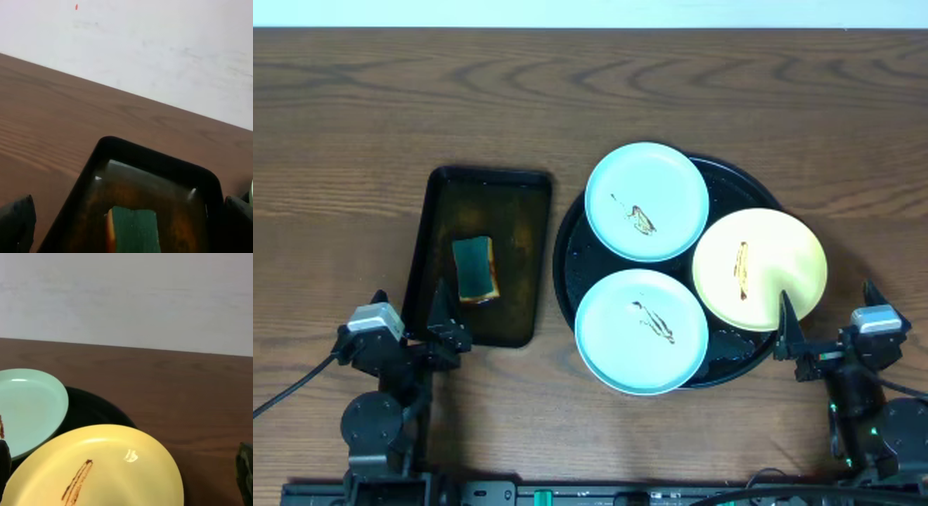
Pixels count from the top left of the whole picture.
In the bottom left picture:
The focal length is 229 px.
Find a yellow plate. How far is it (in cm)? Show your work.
Pixel: (121, 471)
Endpoints: (20, 465), (176, 465)
Apparent size = 176 − 20 = 156 px
Physical size ≈ 17.1 cm
Depth = focal length × physical size ÷ apparent size = 229 × 17.1 ÷ 156 = 25.1 cm
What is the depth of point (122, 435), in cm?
28.7
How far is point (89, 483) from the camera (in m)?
0.25
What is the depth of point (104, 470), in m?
0.26
